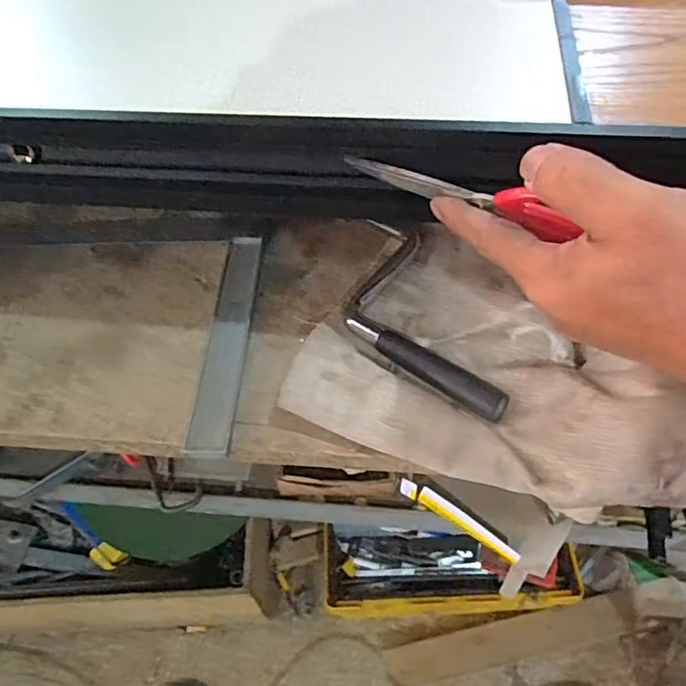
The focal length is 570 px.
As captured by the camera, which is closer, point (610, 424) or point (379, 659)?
point (610, 424)

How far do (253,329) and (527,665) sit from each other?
92.5 cm

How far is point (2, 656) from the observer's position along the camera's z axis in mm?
1053

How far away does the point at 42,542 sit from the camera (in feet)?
3.338

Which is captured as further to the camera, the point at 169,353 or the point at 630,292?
the point at 169,353

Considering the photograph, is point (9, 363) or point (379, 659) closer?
point (9, 363)

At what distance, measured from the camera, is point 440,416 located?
33.0 cm

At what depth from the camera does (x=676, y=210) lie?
0.209 meters

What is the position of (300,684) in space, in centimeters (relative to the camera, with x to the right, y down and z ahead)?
(-7.5, 61.0, 101.7)

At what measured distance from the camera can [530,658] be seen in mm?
1012

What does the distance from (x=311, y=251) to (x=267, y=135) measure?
0.448 ft

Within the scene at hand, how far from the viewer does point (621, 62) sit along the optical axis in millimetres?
338

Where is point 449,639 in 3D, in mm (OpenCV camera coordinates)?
(191, 534, 1024)

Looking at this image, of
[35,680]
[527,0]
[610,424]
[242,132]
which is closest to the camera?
[610,424]

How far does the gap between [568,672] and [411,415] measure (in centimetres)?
93.1

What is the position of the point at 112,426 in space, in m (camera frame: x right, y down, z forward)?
(-0.146, 0.053, 0.359)

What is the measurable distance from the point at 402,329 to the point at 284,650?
2.936ft

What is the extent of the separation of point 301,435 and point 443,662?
0.845m

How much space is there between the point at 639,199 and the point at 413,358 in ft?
0.557

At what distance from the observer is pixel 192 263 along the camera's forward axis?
1.471 ft

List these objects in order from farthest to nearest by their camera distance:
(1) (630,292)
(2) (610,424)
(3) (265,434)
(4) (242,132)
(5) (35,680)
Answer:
(5) (35,680) → (3) (265,434) → (4) (242,132) → (2) (610,424) → (1) (630,292)

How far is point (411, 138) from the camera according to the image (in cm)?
31.0

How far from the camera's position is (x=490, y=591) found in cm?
94.7
